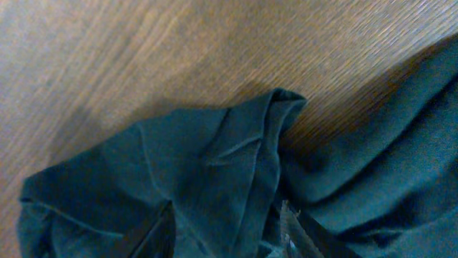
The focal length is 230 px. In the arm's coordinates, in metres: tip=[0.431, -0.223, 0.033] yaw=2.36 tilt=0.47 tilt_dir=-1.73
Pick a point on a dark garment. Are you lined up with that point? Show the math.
Dark garment: pixel (197, 158)
Going straight down, the gripper lands at: (234, 202)
Error right in the image: about -0.021 m
Error up in the image: about 0.017 m
Image right, in the arm's axes = (cos(yaw), sin(yaw)) = (cos(2.36), sin(2.36)) = (-0.710, 0.704)
Image up, in the arm's axes = (-sin(yaw), cos(yaw)) = (-0.704, -0.710)
Move = error right * image right + error up * image up = -0.021 * (-0.710, 0.704) + 0.017 * (-0.704, -0.710) = (0.003, -0.027) m
New position = tip + move = (0.431, -0.223) + (0.003, -0.027) = (0.434, -0.250) m
Length of the move = sqrt(0.003^2 + (-0.027)^2) = 0.027 m
Lined up (within 0.02 m)? 0.027 >= 0.02, so no
